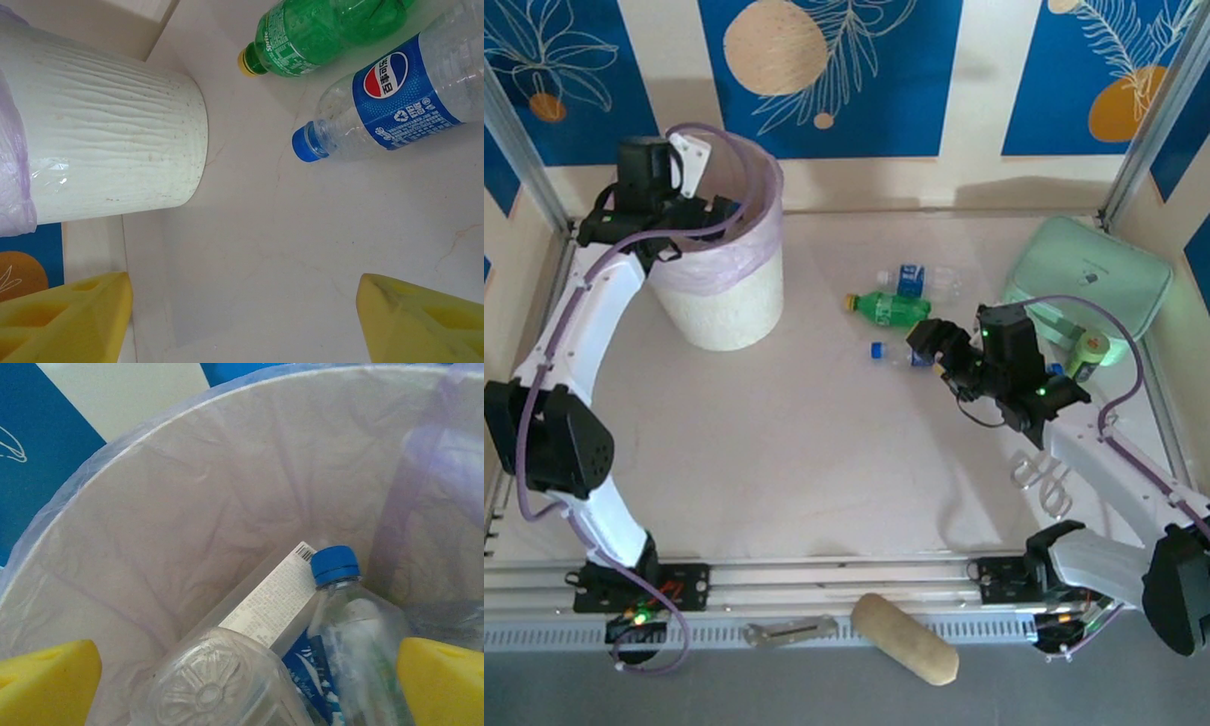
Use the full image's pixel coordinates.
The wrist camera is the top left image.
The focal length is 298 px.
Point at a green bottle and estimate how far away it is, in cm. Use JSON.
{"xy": [325, 34], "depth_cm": 20.6}
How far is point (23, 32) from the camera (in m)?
0.303
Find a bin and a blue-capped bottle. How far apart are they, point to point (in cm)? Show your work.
Bin: pixel (113, 144), depth ≈ 33.3 cm
Blue-capped bottle: pixel (393, 98), depth ≈ 16.2 cm
Difference across the image ≈ 22.7 cm
Depth difference = 33.3 − 16.2 = 17.1 cm
Total distance = √(difference across the image² + depth difference²) = √(22.7² + 17.1²) = 28.4 cm
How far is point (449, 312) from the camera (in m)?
0.071
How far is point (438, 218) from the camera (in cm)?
19.4
